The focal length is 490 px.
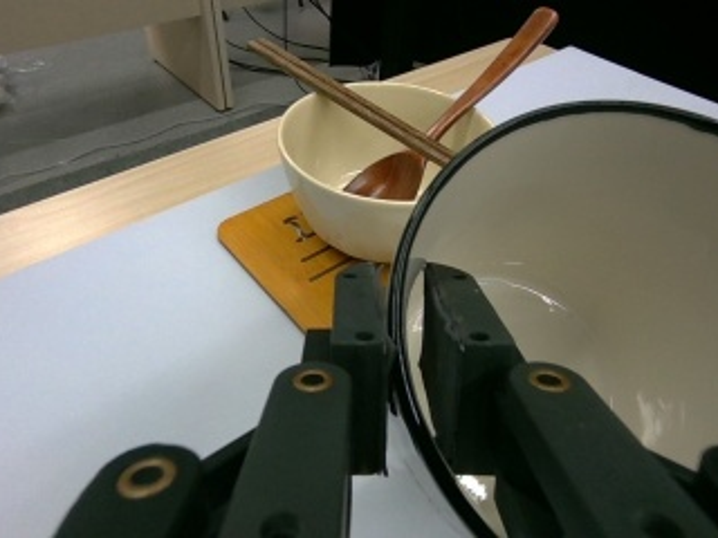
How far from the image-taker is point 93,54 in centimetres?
197.3

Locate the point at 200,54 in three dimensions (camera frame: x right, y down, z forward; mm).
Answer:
(-524, -711, 1601)

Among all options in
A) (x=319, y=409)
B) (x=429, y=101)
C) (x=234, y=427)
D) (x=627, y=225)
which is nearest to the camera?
(x=319, y=409)

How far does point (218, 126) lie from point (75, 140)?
446 mm

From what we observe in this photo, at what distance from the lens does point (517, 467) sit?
6.6 cm

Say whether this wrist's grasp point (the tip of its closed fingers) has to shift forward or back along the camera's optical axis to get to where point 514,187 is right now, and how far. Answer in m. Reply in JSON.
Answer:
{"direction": "forward", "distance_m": 0.028}

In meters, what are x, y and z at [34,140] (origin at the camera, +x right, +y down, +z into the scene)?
(-1.020, -0.407, 1.515)

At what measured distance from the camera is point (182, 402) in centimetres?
21.8

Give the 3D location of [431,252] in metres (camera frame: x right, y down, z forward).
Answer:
(0.019, -0.004, 0.126)

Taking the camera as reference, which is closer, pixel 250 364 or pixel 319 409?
pixel 319 409

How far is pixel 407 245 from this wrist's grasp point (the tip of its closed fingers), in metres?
0.017

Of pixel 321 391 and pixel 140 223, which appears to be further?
pixel 140 223

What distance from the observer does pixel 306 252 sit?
28.3cm

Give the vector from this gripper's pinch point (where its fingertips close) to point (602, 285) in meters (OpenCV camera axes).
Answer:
(0.069, -0.001, 0.045)

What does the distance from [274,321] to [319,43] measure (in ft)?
6.726

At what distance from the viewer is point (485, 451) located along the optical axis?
76mm

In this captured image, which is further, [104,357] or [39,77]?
[39,77]

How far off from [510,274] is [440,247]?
0.139 feet

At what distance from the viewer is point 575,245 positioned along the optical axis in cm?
15.6

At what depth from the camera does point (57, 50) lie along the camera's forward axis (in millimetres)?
1972

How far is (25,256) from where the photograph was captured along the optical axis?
302 mm

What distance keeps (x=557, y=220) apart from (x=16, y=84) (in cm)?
218.5

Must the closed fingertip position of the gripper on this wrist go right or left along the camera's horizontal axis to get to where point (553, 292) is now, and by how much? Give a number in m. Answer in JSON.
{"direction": "right", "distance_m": 0.056}

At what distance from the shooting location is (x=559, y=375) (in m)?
0.068

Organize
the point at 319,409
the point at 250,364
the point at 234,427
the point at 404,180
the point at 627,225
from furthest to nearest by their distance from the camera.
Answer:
1. the point at 404,180
2. the point at 250,364
3. the point at 234,427
4. the point at 627,225
5. the point at 319,409

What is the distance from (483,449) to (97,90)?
206.4 cm

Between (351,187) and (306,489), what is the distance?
24.5 cm
